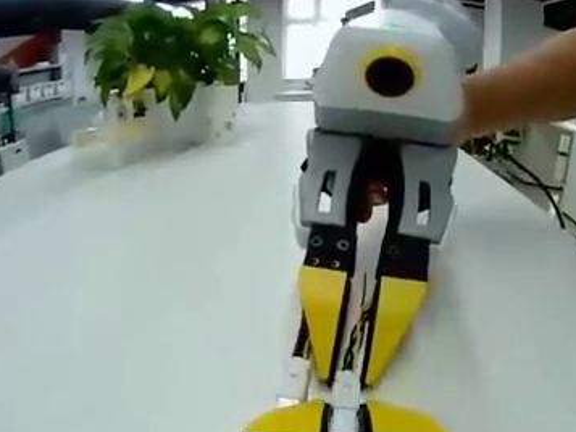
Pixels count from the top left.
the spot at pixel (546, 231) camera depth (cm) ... 25.5
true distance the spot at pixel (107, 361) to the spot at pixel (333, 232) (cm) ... 13.4
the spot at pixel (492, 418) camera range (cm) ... 10.1
